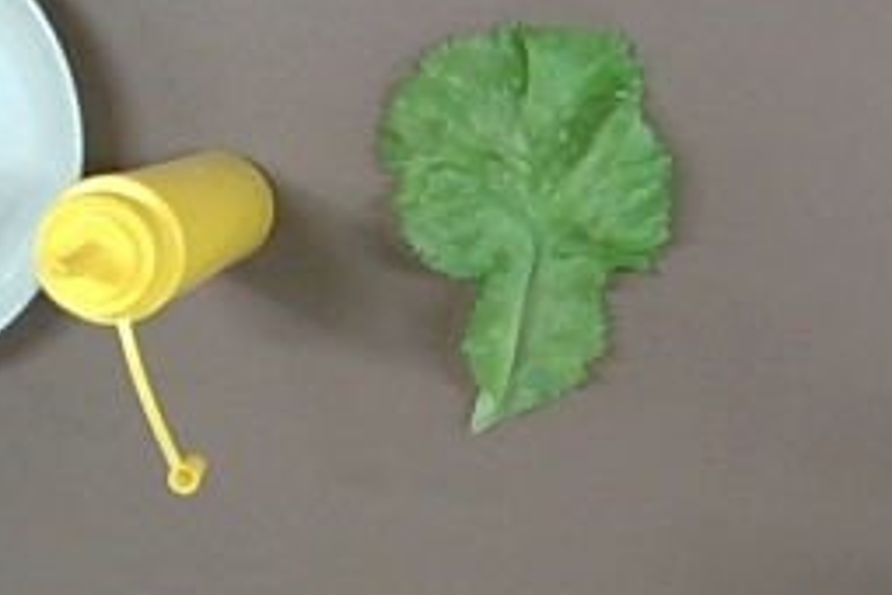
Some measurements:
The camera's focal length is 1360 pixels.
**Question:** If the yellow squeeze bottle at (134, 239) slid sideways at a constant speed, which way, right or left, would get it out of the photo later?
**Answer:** Right

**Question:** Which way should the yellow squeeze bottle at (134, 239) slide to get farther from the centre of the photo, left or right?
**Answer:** Left

